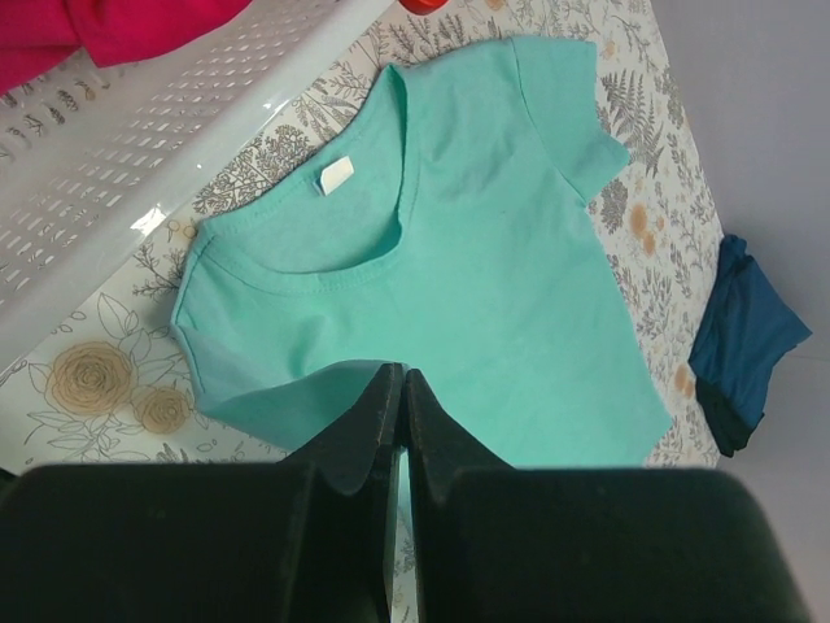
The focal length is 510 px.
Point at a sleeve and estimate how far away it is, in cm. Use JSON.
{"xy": [558, 68], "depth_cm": 47.2}
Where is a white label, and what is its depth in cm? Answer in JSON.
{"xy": [339, 171], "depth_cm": 33.5}
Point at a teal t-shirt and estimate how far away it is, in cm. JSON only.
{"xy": [454, 262], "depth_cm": 41.6}
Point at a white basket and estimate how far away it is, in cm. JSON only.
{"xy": [108, 149], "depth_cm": 22.3}
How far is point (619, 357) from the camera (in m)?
0.604
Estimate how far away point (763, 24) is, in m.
0.560
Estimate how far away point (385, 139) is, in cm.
36.1
